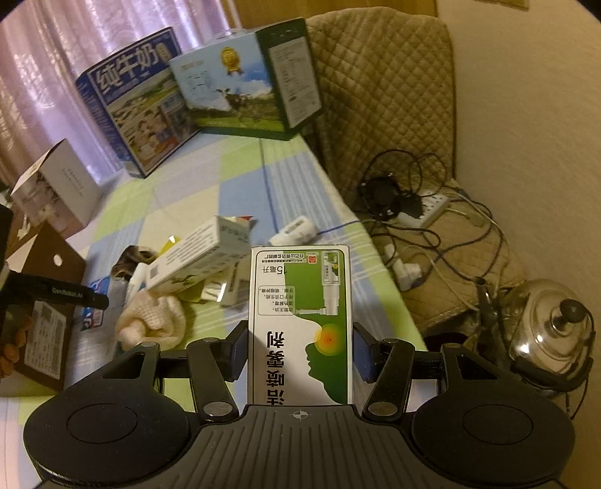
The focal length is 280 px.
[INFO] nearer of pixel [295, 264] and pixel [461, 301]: pixel [295, 264]
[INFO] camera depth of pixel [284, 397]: 11.7 centimetres
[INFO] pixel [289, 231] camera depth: 29.2 centimetres
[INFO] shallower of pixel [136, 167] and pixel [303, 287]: pixel [303, 287]
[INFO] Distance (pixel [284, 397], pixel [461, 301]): 55.0 centimetres
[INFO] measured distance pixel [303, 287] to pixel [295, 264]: 1.2 centimetres
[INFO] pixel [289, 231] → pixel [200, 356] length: 21.8 centimetres
